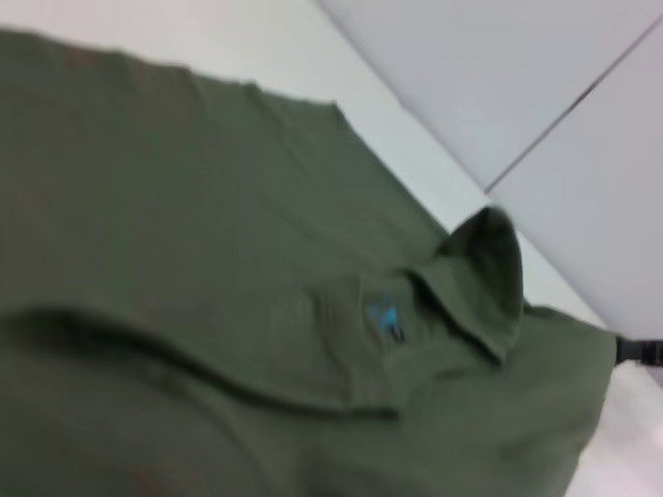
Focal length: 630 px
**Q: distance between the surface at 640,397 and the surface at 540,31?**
Roughly 51.1 cm

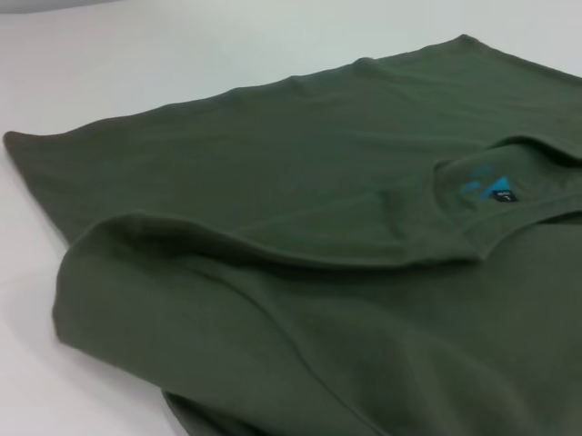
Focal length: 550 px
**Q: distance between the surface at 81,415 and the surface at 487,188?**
Roughly 29.3 cm

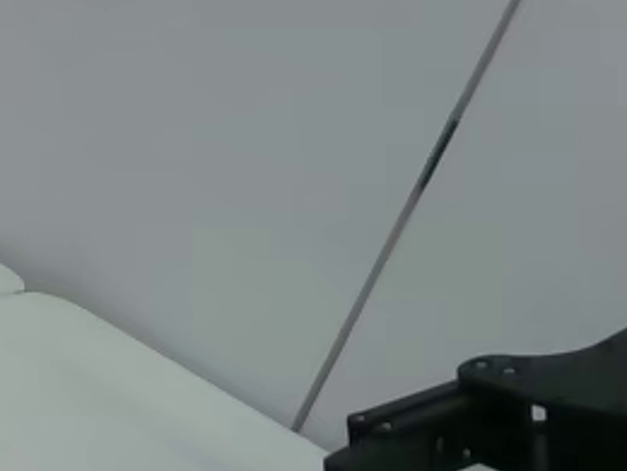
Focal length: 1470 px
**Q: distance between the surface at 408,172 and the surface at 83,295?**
Roughly 21.8 cm

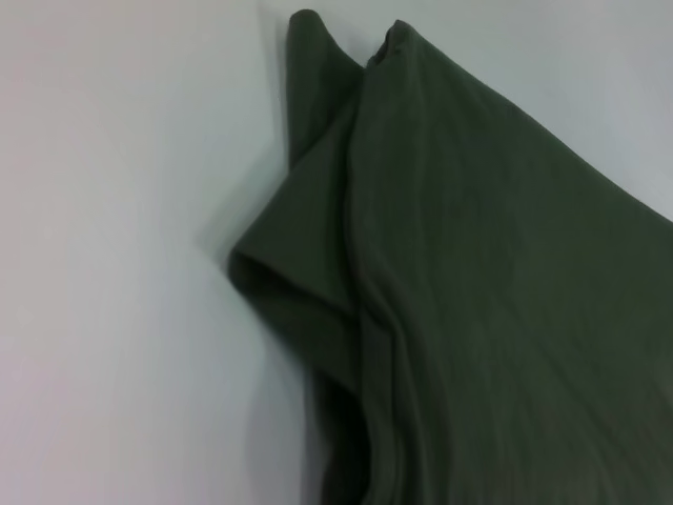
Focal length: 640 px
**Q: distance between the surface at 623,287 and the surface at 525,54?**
Roughly 17.1 cm

